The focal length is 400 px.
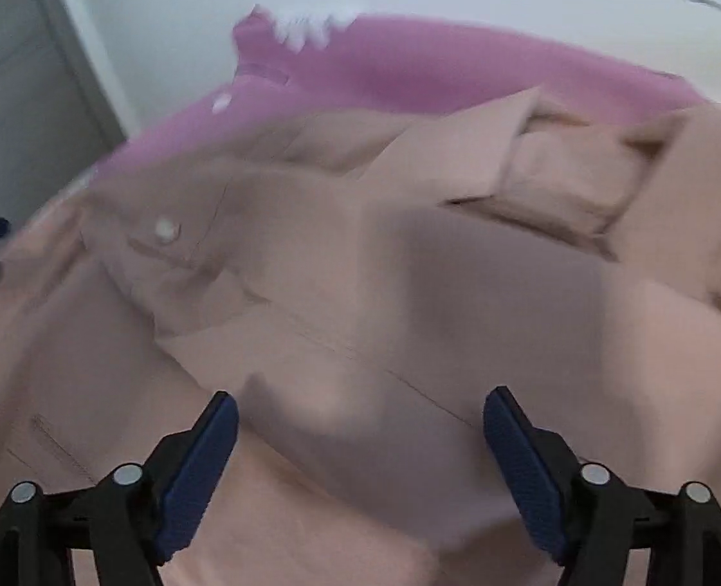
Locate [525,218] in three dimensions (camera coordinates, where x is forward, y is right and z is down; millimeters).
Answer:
(159, 71, -32)

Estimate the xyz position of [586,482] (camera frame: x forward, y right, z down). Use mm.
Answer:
(63, 46, 38)

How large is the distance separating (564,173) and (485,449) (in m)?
0.144

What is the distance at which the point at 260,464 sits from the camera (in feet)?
0.433

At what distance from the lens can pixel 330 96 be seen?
1.272 ft

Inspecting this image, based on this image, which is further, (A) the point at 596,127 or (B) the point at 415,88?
(B) the point at 415,88

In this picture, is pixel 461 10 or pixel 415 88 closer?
pixel 461 10

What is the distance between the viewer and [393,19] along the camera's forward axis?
0.989 feet

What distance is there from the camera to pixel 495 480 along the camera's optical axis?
98mm

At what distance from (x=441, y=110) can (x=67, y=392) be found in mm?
348

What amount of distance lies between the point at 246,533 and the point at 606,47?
0.340m

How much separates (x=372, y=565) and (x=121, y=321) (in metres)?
0.191

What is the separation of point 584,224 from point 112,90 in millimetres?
1349

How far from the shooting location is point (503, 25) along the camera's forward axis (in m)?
0.241

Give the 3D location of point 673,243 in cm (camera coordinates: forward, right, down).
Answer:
(13.0, 13.5, -2.1)

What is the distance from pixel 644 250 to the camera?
0.139 m

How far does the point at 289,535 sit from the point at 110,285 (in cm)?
20.3

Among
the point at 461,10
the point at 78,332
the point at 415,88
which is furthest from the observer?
the point at 415,88

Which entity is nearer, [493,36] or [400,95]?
[493,36]

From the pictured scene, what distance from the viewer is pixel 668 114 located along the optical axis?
0.179 meters

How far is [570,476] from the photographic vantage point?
6.8cm

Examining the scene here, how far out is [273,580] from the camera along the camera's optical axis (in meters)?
0.103

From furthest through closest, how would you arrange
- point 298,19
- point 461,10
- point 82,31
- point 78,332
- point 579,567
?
point 82,31, point 298,19, point 461,10, point 78,332, point 579,567
